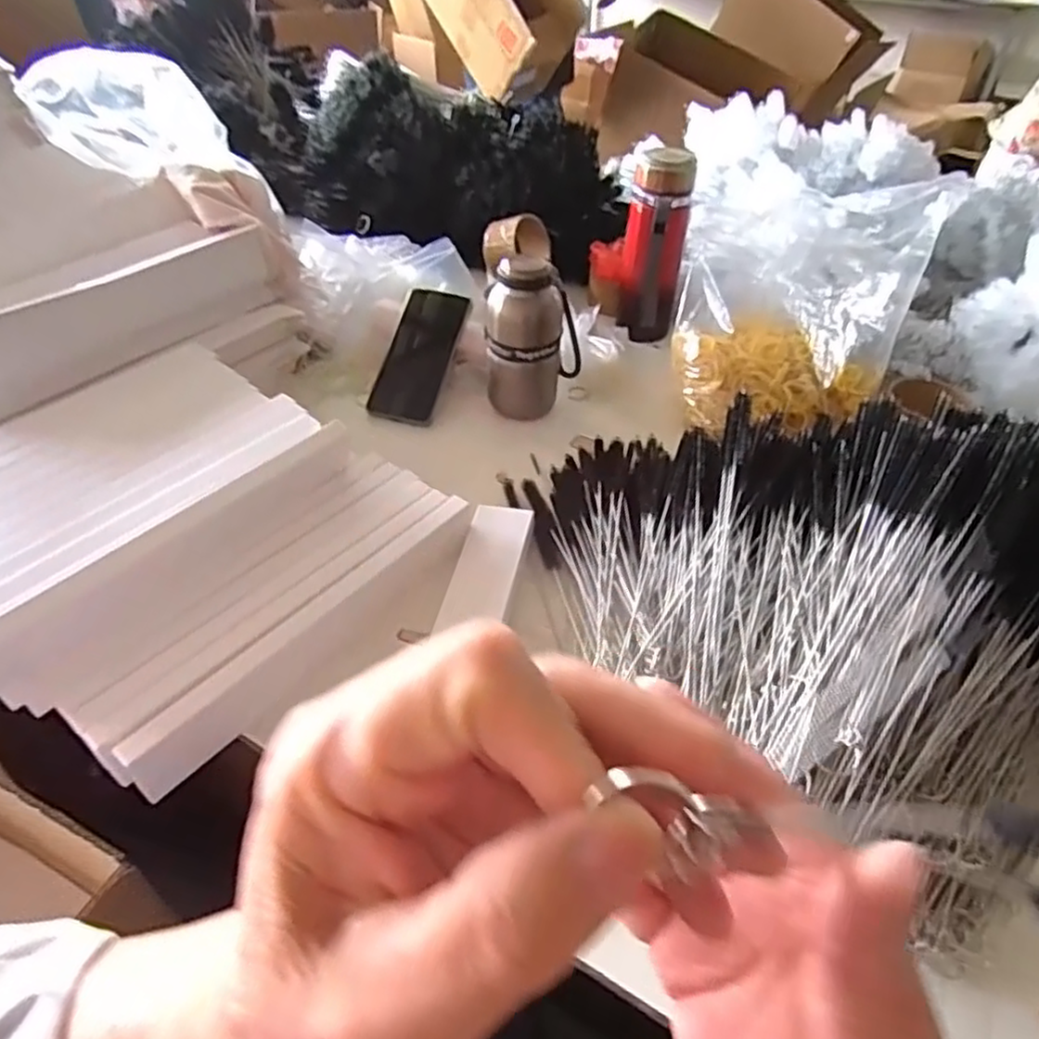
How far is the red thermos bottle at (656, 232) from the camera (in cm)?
83.4
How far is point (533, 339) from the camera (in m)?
0.71
